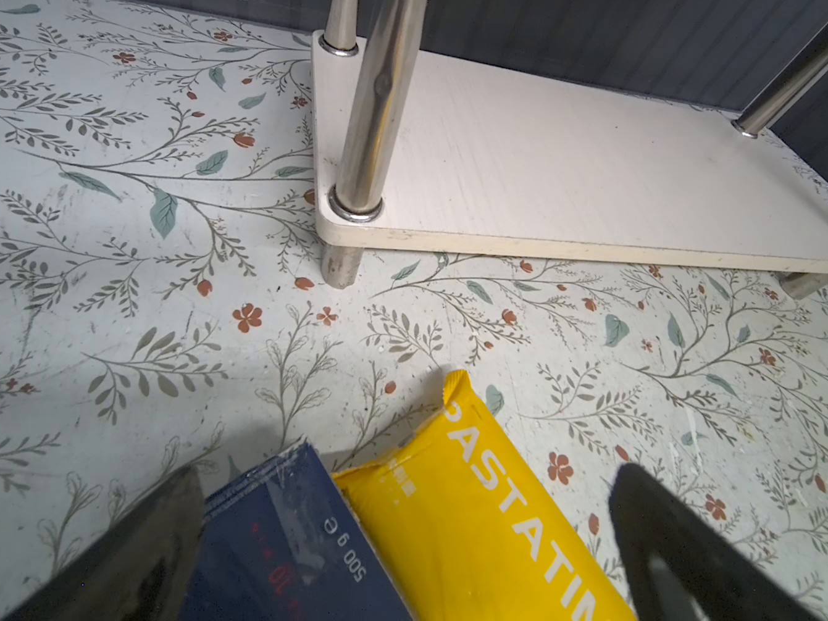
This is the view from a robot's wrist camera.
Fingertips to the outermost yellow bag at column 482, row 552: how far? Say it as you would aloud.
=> One hundred seventeen millimetres.
